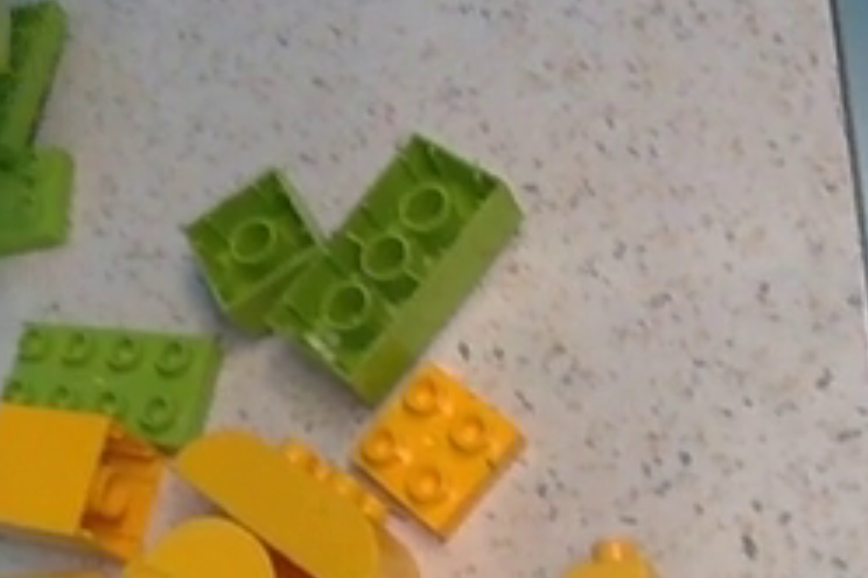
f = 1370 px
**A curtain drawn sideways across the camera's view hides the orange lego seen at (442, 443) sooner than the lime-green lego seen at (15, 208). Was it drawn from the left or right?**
right

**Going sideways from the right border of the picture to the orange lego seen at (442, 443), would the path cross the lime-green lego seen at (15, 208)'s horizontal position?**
no

